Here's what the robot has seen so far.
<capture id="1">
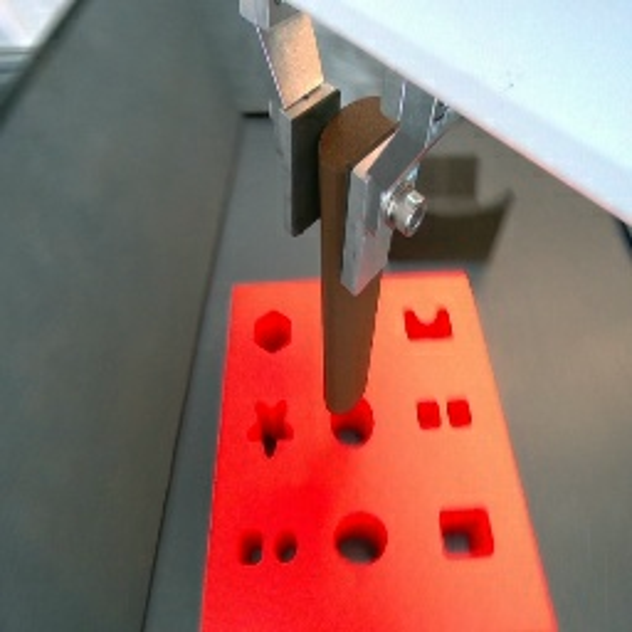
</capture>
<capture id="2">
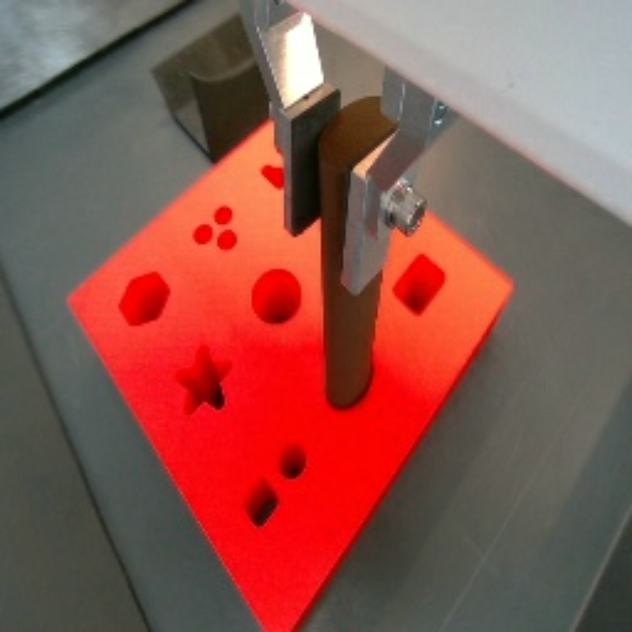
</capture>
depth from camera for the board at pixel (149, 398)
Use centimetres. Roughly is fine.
approximately 25 cm
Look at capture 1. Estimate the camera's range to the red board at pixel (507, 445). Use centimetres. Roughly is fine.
approximately 30 cm
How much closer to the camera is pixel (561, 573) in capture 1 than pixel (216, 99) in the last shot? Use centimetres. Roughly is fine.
7 cm
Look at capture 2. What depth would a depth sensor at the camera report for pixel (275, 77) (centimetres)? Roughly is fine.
approximately 11 cm
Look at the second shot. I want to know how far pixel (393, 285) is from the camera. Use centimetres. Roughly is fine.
approximately 27 cm
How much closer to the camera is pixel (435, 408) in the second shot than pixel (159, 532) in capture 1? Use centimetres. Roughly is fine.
9 cm
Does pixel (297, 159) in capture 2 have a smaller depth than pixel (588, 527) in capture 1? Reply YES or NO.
YES
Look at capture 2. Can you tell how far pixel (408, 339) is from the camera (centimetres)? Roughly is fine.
approximately 25 cm
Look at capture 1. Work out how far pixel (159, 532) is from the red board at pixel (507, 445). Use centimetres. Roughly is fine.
approximately 29 cm
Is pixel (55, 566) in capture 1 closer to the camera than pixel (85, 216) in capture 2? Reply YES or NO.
YES
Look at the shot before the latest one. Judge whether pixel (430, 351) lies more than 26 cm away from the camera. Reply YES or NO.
YES
